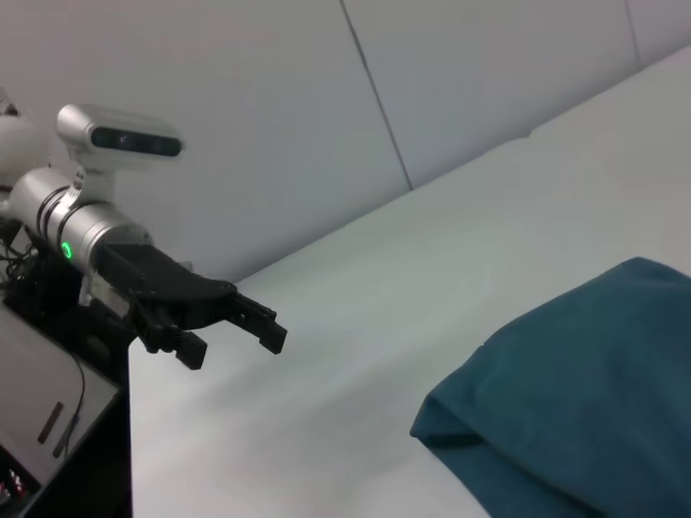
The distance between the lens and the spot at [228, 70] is 77.4 cm.
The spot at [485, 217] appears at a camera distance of 73.6 cm.
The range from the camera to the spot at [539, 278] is 59.1 cm.
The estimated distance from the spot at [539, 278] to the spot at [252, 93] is 41.3 cm.
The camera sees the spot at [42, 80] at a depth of 71.5 cm.
